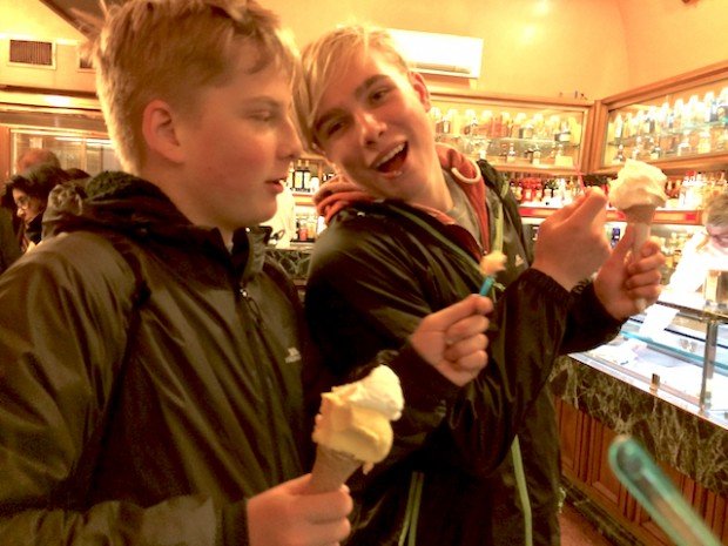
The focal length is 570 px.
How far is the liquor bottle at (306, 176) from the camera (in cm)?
597.3
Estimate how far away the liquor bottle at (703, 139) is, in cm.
459.0
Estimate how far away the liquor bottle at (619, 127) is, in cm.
581.2
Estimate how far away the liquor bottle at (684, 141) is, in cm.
480.9
